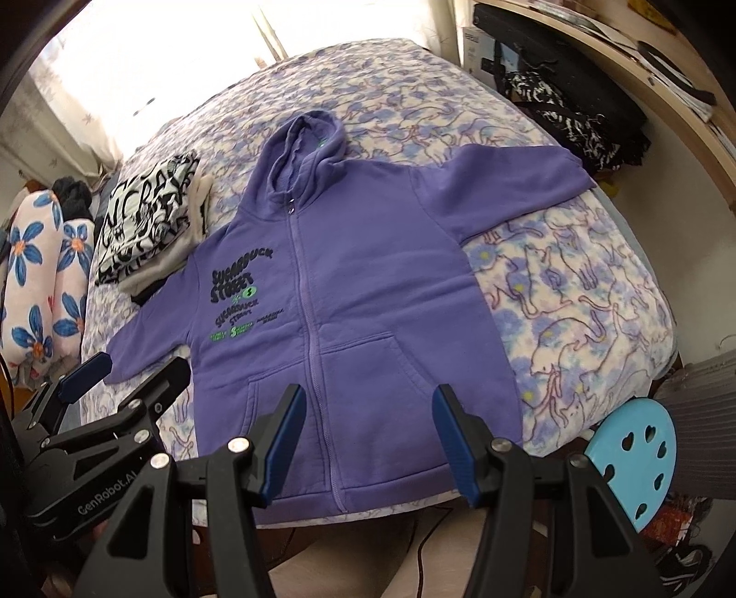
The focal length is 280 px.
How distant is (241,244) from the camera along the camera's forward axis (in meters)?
0.497

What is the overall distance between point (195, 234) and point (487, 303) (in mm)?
568

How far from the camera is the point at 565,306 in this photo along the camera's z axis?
34.3cm

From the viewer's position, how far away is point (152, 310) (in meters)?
0.501

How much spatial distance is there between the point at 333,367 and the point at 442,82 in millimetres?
765

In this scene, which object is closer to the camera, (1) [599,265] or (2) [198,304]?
(1) [599,265]

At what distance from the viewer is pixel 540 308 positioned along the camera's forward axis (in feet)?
1.161

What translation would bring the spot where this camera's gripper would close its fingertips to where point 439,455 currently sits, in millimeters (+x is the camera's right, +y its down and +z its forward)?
(82, 129, 171)

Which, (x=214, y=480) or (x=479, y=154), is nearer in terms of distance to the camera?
(x=214, y=480)

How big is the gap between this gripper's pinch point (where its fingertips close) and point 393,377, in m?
0.234

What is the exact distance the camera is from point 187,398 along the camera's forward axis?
1.386 ft

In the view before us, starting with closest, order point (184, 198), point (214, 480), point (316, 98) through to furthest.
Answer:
point (214, 480) → point (184, 198) → point (316, 98)

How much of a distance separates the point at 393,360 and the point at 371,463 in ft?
0.450

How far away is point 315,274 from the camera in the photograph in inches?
17.42

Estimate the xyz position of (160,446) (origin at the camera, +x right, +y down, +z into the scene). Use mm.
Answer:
(-77, 48, 75)

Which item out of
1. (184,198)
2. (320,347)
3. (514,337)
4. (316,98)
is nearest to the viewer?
(514,337)

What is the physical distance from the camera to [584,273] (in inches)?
13.87

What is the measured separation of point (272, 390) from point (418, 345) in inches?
8.64

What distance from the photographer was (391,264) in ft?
1.377

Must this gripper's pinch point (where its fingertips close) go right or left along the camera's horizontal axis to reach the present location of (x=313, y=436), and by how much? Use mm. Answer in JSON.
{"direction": "left", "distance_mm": 74}

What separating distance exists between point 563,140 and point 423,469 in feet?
3.128

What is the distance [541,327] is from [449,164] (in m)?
0.320

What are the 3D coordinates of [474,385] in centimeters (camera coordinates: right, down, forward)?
(13.1, 8.6, 32.7)

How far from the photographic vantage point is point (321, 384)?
0.371m

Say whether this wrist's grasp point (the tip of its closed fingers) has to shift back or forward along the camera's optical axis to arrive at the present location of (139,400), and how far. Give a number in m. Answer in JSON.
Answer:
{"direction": "back", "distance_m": 0.038}

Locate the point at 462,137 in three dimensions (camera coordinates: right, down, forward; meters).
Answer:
(0.198, -0.380, 0.488)

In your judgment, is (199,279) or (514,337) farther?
(199,279)
